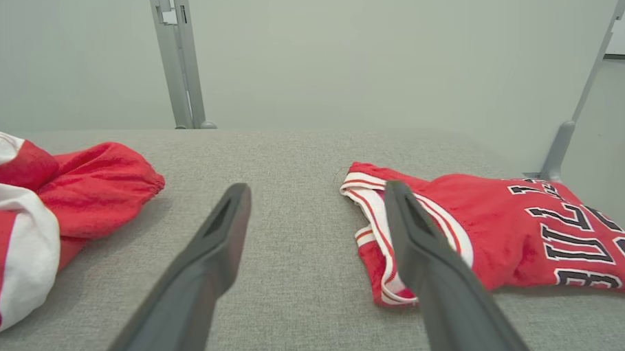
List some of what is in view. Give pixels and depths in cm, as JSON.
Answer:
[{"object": "jersey", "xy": [506, 235], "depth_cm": 25.7}]

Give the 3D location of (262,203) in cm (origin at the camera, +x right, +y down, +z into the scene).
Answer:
(-4.9, 2.7, 32.6)

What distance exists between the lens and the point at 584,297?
0.26m

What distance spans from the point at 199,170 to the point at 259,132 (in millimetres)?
132

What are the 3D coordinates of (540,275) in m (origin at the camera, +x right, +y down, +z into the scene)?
(0.162, 0.072, 0.243)

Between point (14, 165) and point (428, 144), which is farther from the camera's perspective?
point (428, 144)

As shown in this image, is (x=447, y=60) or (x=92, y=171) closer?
(x=92, y=171)

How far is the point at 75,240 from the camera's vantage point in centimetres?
24.5

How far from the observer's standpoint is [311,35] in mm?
735

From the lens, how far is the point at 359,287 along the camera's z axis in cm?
25.0

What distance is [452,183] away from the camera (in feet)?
1.05

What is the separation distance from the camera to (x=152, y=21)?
69.1cm

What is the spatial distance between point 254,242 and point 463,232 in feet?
0.54

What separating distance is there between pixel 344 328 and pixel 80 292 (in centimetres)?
18.6

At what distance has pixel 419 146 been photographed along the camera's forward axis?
460 millimetres

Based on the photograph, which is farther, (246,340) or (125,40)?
(125,40)

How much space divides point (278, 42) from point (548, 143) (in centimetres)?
76.3

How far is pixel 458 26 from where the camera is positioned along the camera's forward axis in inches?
29.28
